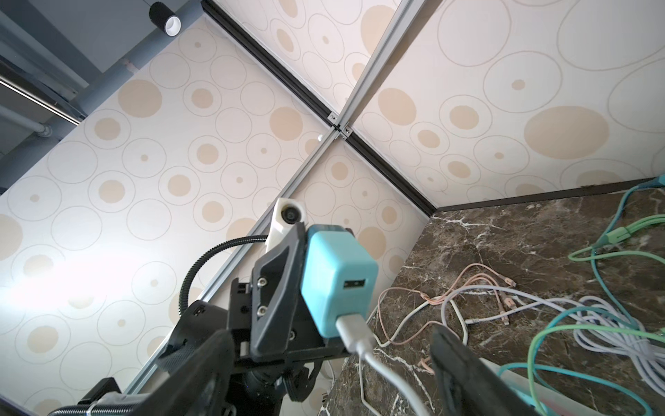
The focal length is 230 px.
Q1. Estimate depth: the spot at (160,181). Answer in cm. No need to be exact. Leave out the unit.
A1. 64

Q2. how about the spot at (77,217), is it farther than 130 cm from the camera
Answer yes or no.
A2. no

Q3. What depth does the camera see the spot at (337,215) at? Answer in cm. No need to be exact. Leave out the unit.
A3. 76

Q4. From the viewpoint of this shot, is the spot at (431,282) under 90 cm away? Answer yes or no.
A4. yes

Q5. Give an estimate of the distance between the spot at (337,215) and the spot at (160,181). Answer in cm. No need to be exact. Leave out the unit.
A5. 52

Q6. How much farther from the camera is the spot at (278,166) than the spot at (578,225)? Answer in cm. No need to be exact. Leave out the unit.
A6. 35

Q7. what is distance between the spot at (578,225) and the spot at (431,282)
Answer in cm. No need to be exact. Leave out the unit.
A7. 29

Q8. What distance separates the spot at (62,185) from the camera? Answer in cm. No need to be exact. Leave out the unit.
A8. 58

